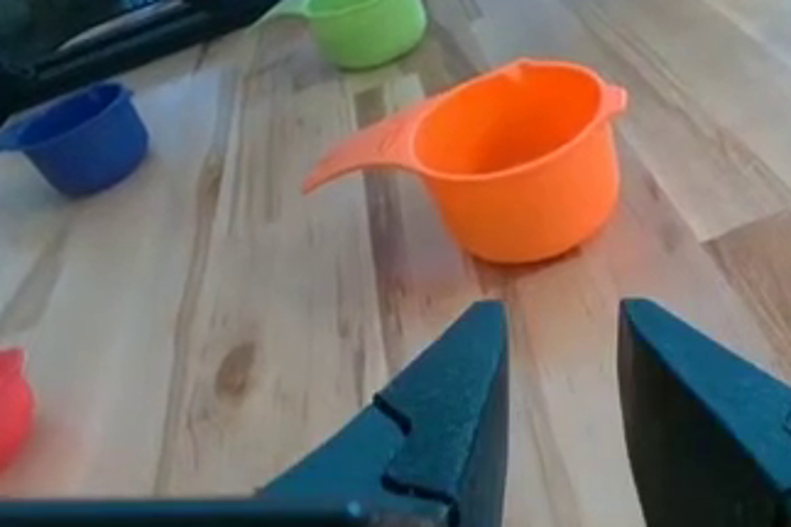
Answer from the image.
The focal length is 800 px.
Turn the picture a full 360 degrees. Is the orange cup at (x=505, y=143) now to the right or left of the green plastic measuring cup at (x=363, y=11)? right
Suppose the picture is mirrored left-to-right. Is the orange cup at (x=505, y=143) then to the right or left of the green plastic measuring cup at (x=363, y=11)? left
